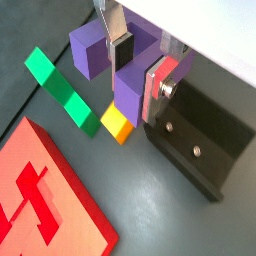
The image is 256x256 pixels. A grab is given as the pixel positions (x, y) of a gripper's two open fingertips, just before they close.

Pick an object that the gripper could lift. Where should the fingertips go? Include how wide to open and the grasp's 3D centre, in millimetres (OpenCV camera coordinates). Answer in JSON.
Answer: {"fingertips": [[48, 103], [69, 73]], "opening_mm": 52, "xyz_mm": [-112, -52, 265]}

